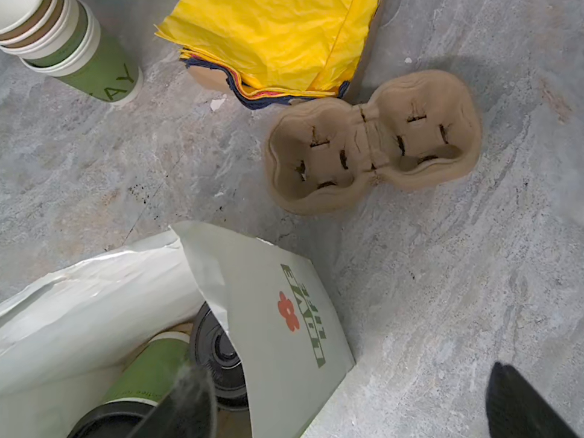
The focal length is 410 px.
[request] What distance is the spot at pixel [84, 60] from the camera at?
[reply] 467mm
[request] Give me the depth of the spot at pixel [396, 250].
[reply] 436mm
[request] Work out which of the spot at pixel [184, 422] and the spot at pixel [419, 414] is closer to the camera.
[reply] the spot at pixel [184, 422]
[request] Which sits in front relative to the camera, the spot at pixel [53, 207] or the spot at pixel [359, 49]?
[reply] the spot at pixel [359, 49]
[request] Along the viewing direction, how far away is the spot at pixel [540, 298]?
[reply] 391mm
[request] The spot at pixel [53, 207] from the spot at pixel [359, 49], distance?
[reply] 420mm
